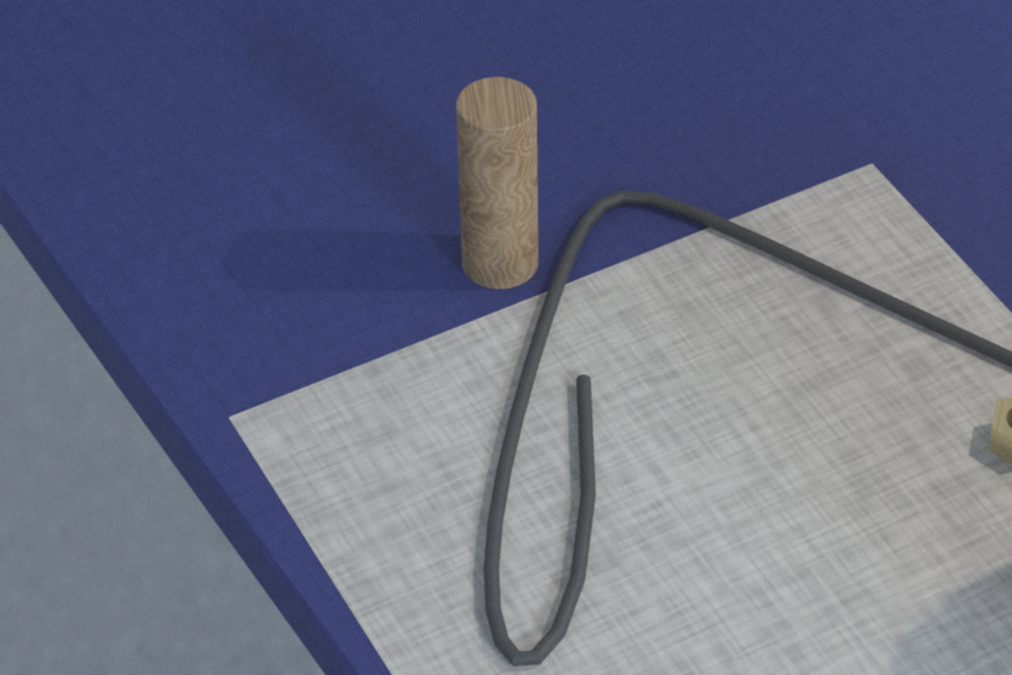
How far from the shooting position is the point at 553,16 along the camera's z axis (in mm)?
1291

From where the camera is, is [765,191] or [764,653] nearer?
[764,653]

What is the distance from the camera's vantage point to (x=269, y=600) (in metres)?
2.111

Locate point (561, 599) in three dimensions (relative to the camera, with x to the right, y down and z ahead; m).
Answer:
(0.021, 0.098, 1.048)

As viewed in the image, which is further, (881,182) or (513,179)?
(881,182)

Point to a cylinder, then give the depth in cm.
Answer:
[498, 182], 112.4 cm

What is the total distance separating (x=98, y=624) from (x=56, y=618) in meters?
0.033

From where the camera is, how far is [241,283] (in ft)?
3.849

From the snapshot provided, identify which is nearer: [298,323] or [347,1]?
[298,323]

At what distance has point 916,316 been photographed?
114.6 cm

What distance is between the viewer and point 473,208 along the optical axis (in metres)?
1.139

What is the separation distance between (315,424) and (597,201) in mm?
168

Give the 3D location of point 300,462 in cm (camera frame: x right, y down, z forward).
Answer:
(-8.1, 4.9, 110.3)

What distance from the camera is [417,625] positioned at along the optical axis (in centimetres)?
104.6

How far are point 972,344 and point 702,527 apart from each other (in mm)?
146

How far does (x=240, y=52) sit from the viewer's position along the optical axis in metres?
1.276

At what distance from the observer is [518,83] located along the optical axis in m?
1.122

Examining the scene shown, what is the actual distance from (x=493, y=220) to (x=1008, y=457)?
22.7 centimetres
